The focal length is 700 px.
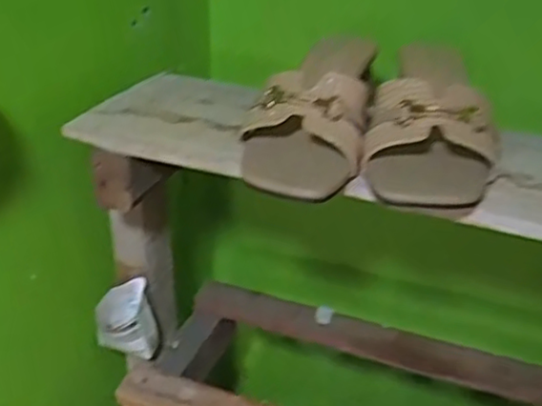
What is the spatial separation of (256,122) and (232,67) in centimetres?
44.3

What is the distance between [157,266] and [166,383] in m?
0.115

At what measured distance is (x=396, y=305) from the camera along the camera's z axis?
92.2 centimetres

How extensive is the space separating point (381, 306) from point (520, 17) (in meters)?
0.411

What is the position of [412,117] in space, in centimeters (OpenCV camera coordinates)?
(9.6, -5.8, 47.3)

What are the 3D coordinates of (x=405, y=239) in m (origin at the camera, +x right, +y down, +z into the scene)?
(0.165, 0.045, 0.859)

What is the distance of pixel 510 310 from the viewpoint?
0.841 meters

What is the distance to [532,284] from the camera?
2.590 feet

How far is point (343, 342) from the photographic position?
75.9 centimetres

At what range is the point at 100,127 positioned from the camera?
561 millimetres

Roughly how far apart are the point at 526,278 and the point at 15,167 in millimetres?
553

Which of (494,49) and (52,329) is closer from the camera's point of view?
(52,329)

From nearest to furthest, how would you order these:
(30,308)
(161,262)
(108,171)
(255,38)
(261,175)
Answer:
(261,175) < (108,171) < (30,308) < (161,262) < (255,38)

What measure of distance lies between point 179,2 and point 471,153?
38.9cm

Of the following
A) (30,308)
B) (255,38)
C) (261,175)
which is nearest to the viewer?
(261,175)

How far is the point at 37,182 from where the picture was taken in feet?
1.946

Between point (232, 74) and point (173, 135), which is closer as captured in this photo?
point (173, 135)

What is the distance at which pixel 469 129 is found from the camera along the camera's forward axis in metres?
0.468

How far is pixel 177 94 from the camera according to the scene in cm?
63.0

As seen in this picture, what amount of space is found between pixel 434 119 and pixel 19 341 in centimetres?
42.7

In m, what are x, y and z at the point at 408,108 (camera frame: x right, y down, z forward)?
(0.094, -0.065, 0.473)

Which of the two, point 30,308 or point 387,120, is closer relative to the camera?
point 387,120

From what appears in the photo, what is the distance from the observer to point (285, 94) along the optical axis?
1.634 ft
